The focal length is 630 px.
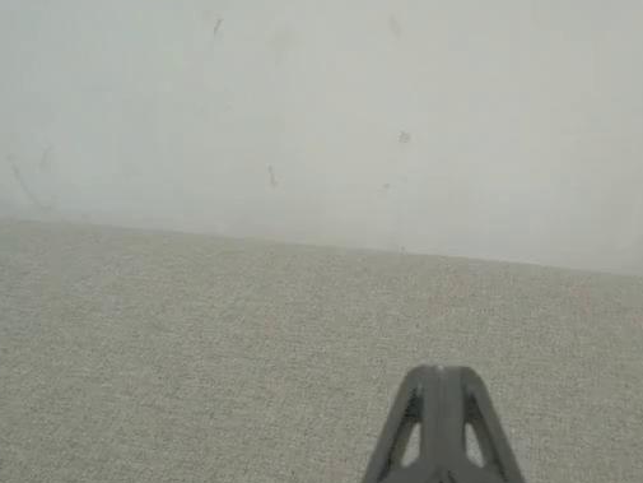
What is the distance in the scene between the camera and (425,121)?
0.553 m

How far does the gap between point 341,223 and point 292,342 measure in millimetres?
271

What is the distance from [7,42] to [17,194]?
15.0 cm

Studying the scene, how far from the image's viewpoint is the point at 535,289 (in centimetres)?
40.2

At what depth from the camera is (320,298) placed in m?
0.405

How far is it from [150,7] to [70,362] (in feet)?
1.146

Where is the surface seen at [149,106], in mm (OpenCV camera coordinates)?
(-149, -117, 635)

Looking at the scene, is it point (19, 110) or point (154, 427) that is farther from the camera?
point (19, 110)

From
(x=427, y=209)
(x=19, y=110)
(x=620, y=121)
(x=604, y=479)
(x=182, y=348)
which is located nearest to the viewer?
(x=604, y=479)

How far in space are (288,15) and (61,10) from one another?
20.4 centimetres

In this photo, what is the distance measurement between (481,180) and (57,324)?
34.8 centimetres

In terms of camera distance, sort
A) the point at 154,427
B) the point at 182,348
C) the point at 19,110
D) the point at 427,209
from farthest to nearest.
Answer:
the point at 19,110 → the point at 427,209 → the point at 182,348 → the point at 154,427

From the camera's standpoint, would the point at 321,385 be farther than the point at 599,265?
No

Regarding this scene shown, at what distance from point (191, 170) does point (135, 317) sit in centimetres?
27.6

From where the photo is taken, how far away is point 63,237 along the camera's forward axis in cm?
51.9

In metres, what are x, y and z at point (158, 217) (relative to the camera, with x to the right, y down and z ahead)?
(-0.157, -0.021, 0.680)

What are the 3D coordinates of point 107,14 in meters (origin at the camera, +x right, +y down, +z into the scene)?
(-0.174, -0.187, 0.613)

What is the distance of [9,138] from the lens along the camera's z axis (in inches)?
27.52

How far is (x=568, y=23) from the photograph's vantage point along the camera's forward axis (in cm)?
48.8

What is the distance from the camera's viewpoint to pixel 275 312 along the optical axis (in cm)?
38.9

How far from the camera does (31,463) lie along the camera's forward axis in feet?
0.957

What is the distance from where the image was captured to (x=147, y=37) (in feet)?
1.999

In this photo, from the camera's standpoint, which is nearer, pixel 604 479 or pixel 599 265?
pixel 604 479
